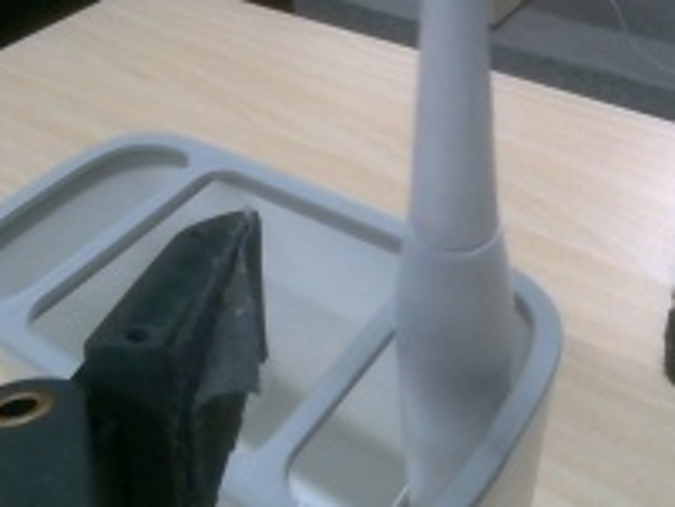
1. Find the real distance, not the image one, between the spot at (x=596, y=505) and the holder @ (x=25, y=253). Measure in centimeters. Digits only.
19.3
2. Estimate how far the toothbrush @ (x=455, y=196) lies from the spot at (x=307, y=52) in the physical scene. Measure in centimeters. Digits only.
38.3
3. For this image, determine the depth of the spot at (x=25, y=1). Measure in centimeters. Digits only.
107.9
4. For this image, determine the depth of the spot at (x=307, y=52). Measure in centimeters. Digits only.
47.6
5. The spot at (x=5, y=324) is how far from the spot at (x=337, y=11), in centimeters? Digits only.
173.1
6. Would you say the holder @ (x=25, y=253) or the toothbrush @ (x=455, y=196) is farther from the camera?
holder
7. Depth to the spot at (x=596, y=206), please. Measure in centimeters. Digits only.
34.1
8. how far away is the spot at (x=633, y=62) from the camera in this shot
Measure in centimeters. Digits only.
155.7
